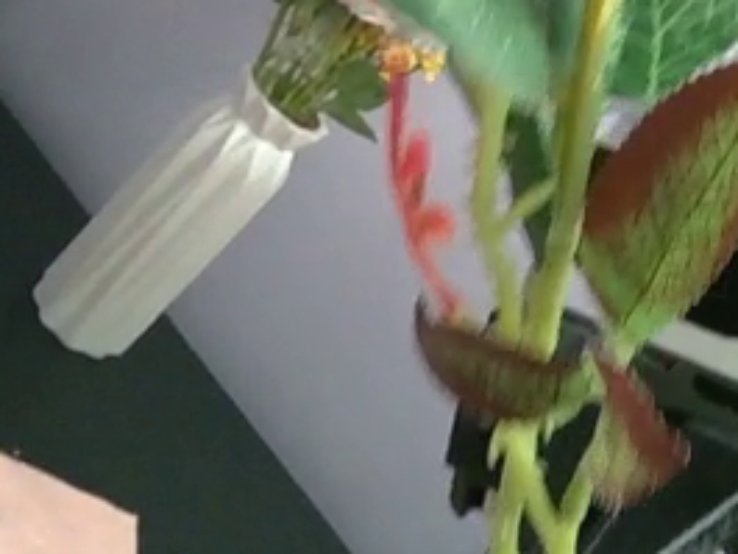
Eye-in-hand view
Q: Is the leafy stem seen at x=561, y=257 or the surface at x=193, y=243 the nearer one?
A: leafy stem seen at x=561, y=257
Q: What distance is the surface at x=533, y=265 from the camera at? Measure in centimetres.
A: 13.8
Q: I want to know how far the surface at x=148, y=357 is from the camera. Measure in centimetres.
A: 84.2
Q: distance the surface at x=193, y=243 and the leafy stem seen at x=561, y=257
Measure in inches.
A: 24.6
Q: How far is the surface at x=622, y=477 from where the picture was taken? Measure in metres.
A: 0.132
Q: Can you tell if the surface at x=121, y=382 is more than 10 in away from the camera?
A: Yes
